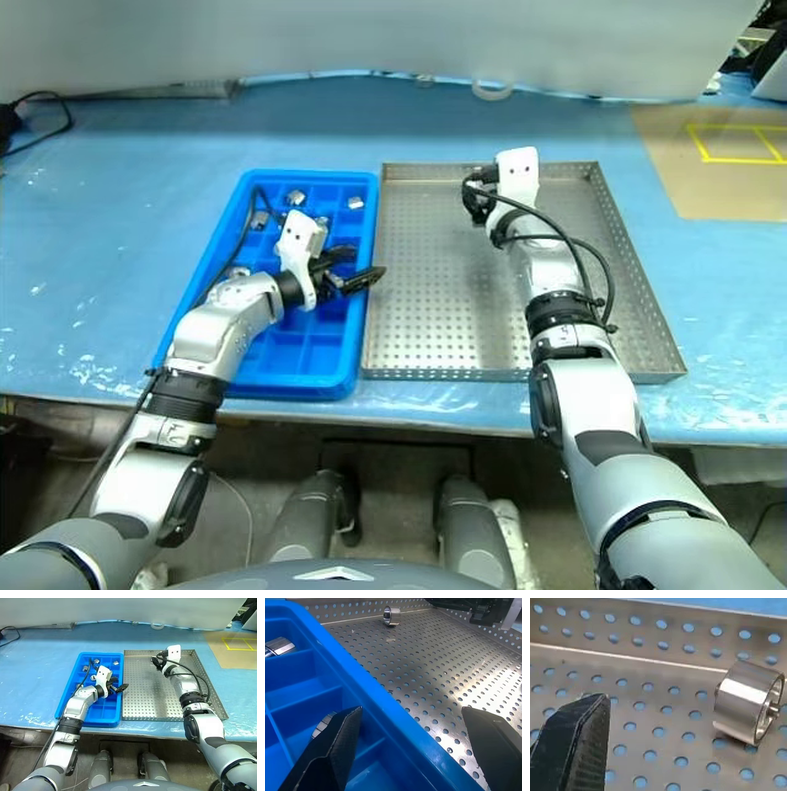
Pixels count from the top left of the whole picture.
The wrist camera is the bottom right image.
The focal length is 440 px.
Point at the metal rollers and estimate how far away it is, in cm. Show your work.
Pixel: (748, 702)
Endpoints: (732, 736), (761, 667)
Span in pixels = sqrt((761 - 732)**2 + (736 - 667)**2) = 75 px
Real span ~ 3.3 cm
Distance = focal length * real span / span in pixels = 440 * 3.3 / 75 = 19.4 cm
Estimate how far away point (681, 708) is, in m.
0.23
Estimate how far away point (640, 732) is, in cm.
21.7
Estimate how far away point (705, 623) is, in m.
0.23
